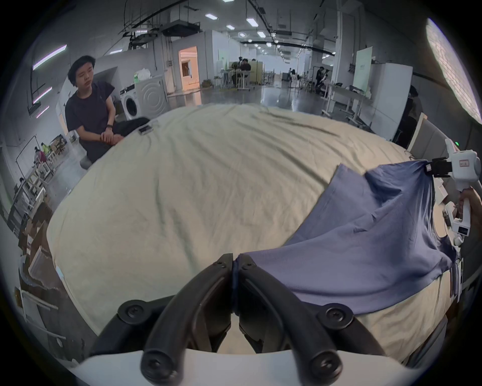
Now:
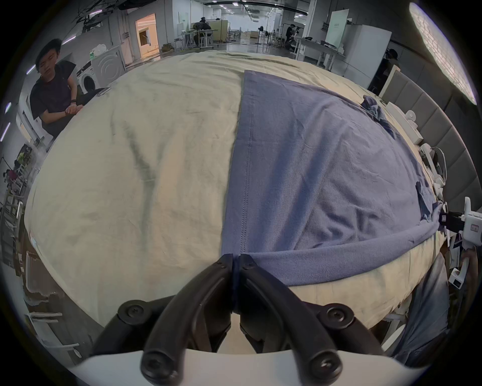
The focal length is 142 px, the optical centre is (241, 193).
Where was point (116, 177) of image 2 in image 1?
[172, 283]
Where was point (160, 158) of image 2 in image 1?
hidden
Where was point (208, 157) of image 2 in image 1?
hidden
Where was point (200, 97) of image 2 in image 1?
[252, 198]
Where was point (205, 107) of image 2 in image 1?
[259, 218]
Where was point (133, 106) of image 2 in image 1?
[180, 183]
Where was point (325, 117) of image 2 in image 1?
[364, 225]
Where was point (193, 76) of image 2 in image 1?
[241, 153]
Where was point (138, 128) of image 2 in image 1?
[189, 227]
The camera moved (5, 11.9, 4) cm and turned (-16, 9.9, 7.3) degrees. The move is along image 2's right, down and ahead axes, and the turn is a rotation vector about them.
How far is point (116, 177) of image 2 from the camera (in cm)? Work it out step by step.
In image 1: (172, 283)
Lens distortion: too large to triangulate
Depth ≈ 14.4 cm
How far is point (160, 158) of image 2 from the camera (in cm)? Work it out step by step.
In image 1: hidden, so can't triangulate
Depth ≈ 15.7 cm
